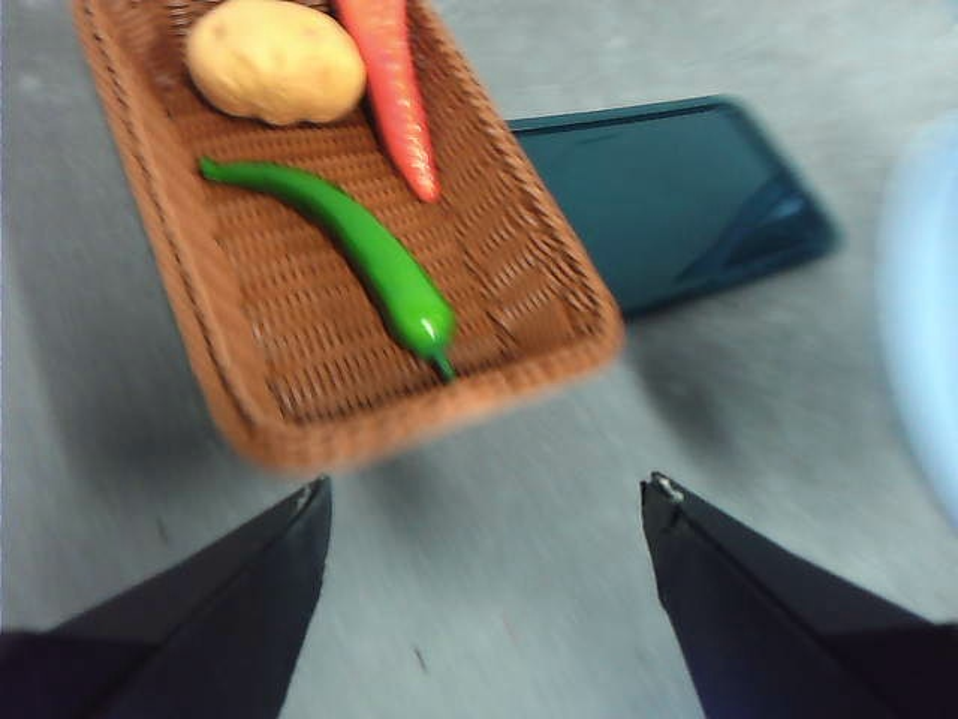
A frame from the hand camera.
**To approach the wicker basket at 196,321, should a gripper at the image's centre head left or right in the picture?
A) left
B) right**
A

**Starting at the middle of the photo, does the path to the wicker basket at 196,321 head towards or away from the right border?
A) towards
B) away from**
B

